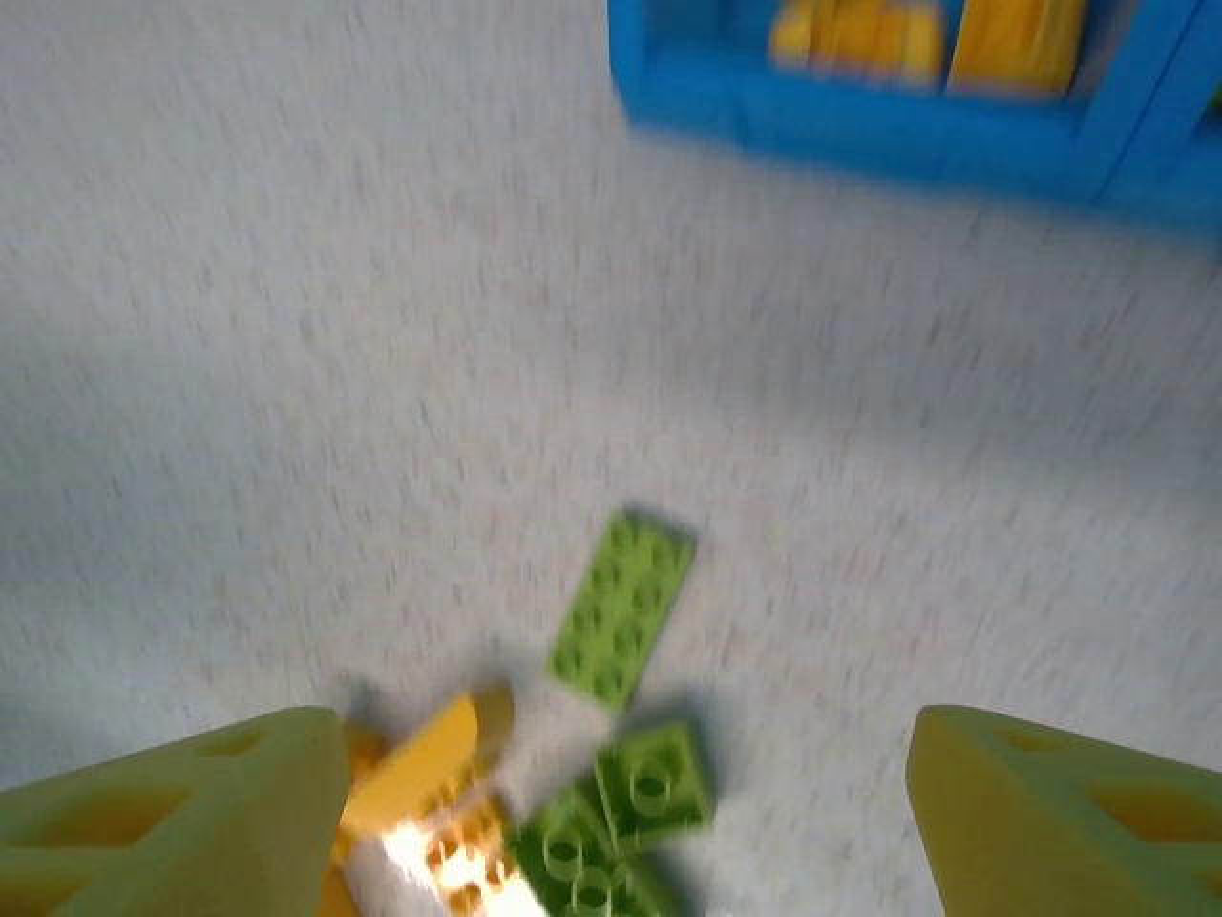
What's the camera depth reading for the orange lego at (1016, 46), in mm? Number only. 239
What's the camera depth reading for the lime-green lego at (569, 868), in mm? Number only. 236
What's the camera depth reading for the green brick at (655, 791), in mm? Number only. 238
